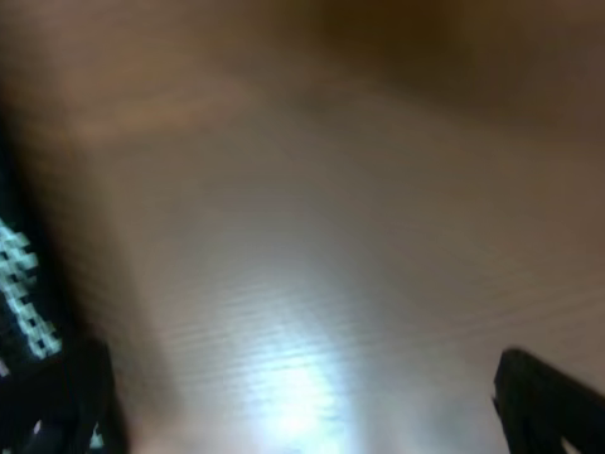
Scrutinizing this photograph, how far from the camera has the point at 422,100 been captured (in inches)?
7.84

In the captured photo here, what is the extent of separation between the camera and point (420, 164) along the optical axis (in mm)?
205

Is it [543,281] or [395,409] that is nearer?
[543,281]

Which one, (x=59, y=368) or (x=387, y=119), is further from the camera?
(x=387, y=119)

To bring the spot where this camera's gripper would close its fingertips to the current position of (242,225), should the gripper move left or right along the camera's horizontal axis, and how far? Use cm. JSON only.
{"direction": "left", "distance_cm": 3.2}

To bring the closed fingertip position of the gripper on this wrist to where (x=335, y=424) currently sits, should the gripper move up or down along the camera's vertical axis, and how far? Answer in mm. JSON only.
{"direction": "down", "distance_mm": 79}

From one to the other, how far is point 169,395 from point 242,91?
7.19 inches

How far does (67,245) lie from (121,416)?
11.2cm

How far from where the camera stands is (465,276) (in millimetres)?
211

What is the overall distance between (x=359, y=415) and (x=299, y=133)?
0.527 ft

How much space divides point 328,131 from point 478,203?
0.083 metres

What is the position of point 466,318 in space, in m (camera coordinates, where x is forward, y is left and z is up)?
(0.215, -0.086, -0.048)

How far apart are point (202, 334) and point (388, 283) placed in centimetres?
11.1

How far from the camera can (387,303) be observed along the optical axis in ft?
0.720

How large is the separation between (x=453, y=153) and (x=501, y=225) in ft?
0.143

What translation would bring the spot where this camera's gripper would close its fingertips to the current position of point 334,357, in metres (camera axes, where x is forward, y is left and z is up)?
(0.134, -0.019, -0.038)

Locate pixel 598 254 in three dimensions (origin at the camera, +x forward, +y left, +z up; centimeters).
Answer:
(20.1, -14.6, -1.3)

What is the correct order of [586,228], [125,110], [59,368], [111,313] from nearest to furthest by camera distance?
[59,368] < [586,228] < [125,110] < [111,313]

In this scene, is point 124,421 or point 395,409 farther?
point 124,421

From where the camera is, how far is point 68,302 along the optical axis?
0.243m

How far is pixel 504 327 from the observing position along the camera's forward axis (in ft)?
0.700

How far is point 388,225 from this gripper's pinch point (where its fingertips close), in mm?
130

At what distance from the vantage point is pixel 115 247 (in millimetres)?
235

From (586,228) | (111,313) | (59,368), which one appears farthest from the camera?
(111,313)

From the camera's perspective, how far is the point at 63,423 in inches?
3.14

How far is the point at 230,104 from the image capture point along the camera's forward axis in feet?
0.695

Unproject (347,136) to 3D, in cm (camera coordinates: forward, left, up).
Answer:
(20.7, -2.3, 4.6)
